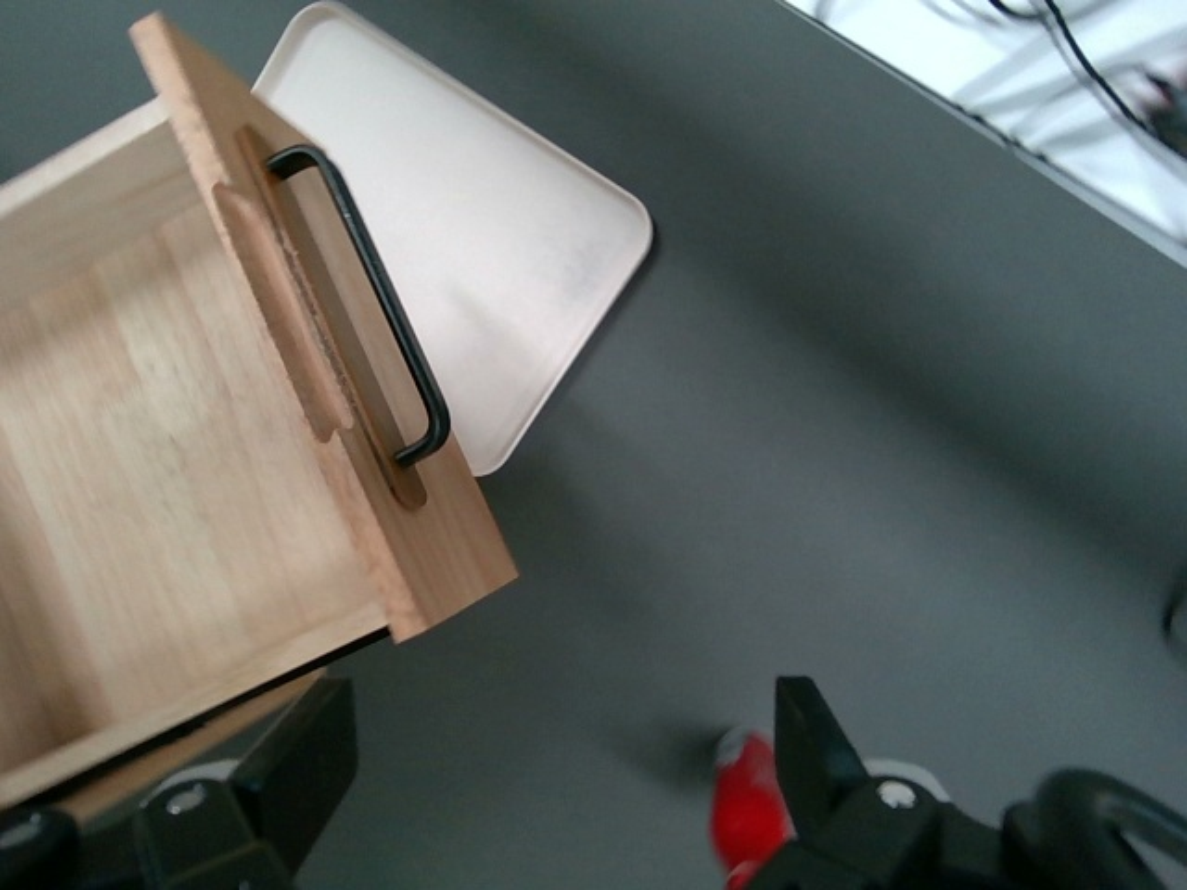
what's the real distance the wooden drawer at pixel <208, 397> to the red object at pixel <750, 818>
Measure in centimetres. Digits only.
41.7

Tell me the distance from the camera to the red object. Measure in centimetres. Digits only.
44.9

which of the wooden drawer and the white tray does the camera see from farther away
white tray

